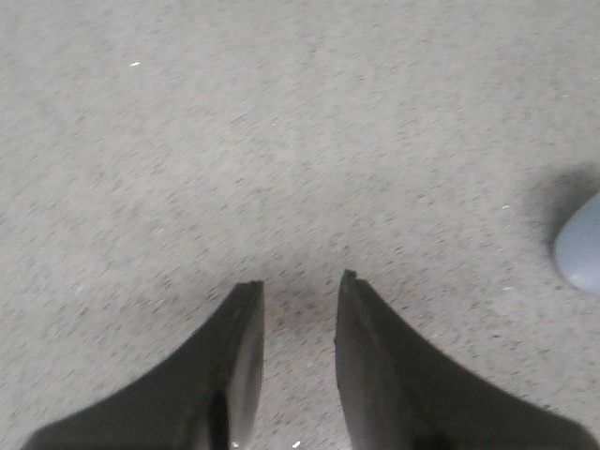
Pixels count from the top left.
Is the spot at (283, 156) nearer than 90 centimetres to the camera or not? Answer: yes
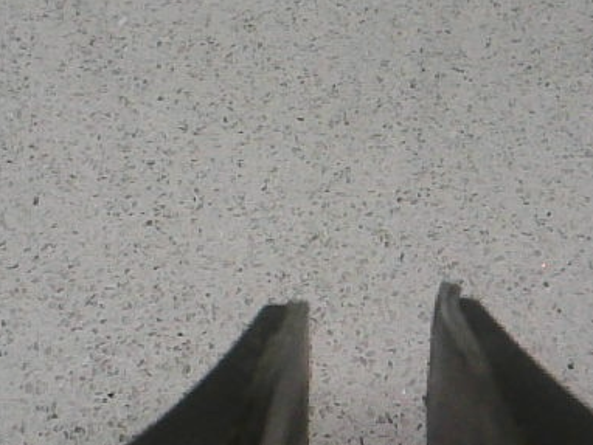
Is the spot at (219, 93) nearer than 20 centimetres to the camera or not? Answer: no
